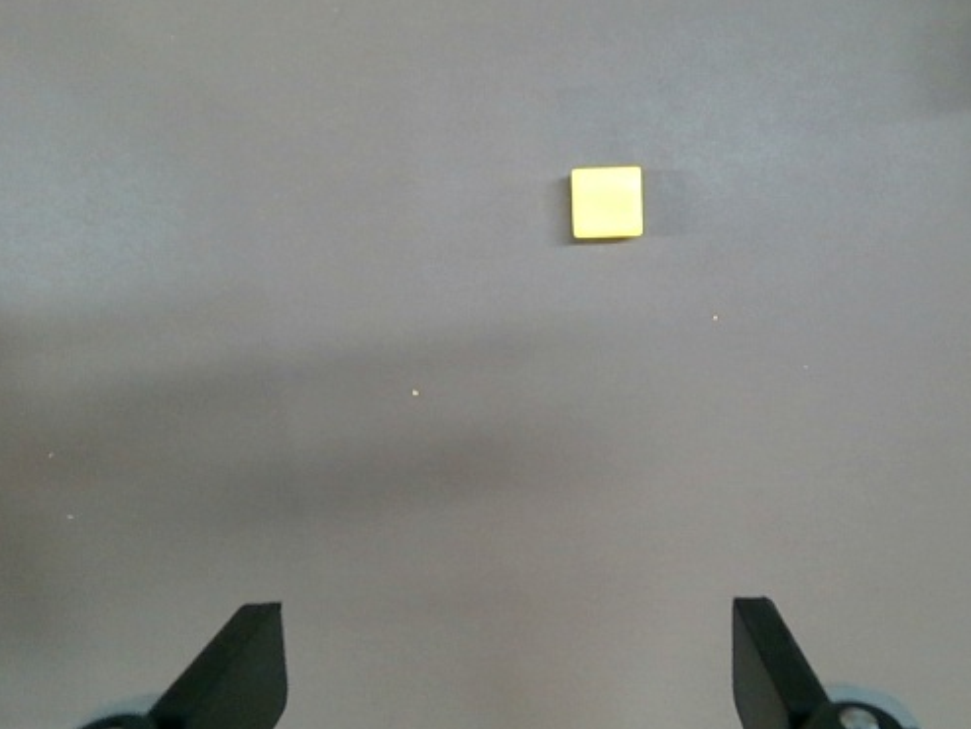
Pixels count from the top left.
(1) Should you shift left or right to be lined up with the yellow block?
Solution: Right
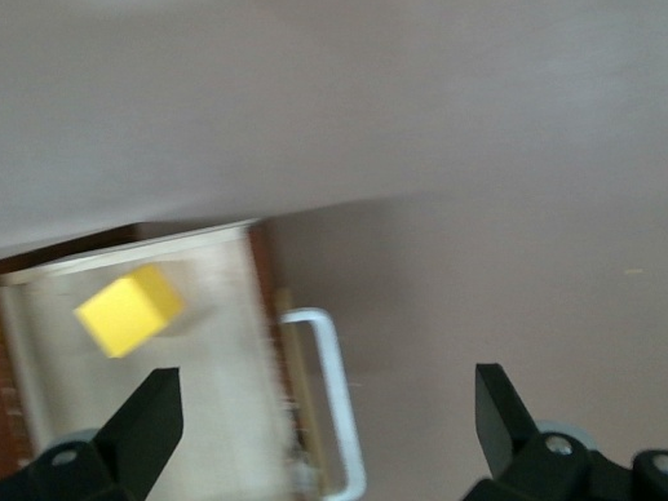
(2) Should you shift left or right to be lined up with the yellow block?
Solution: Left
